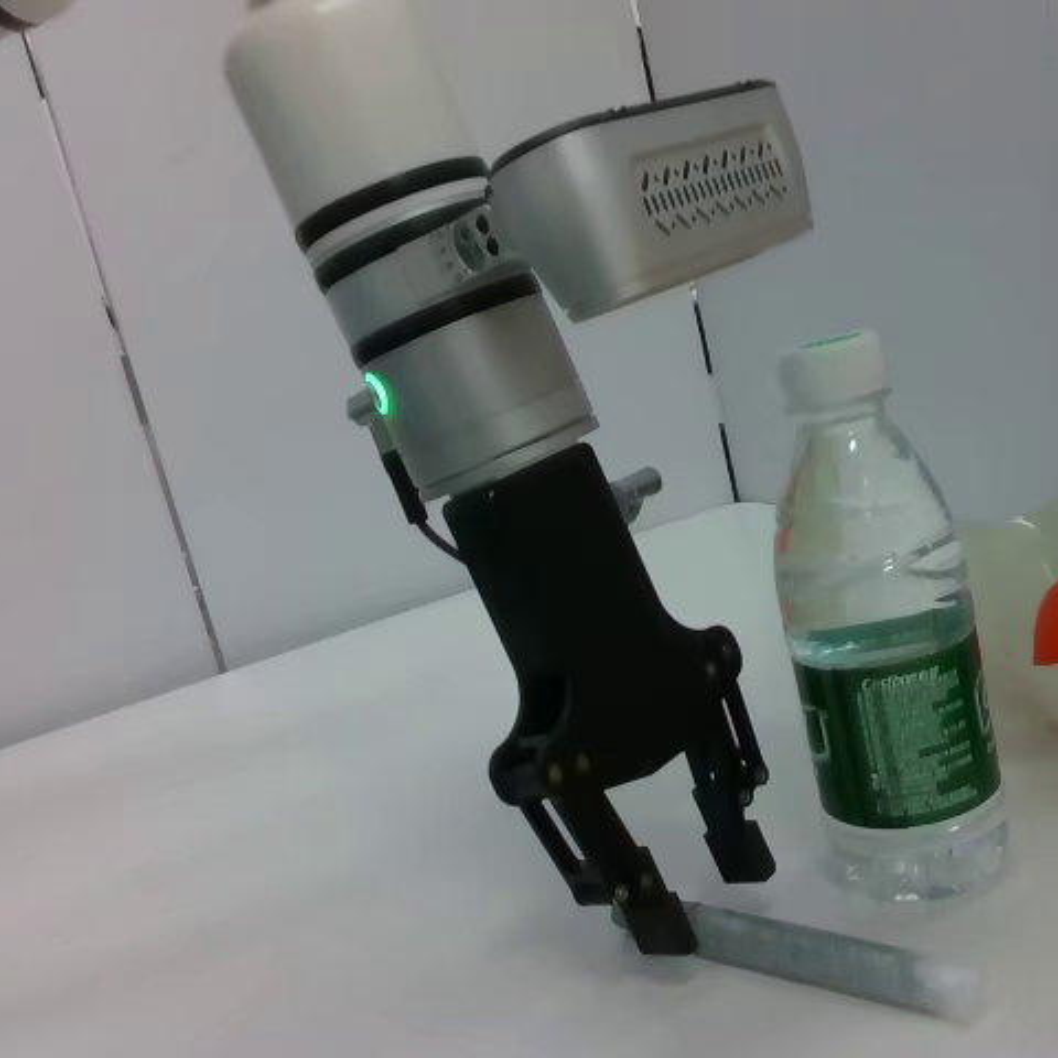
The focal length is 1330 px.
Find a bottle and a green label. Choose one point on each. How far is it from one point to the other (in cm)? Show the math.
Bottle: pixel (871, 571), depth ≈ 40.5 cm
Green label: pixel (900, 737), depth ≈ 41.3 cm
Difference in the image plane ≈ 5.2 cm
Depth difference = 41.3 − 40.5 = 0.8 cm
Straight-line distance = √(difference in the image plane² + depth difference²) = √(5.2² + 0.8²) = 5.3 cm
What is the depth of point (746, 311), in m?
0.989
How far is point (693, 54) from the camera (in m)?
0.941
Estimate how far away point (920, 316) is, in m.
0.832
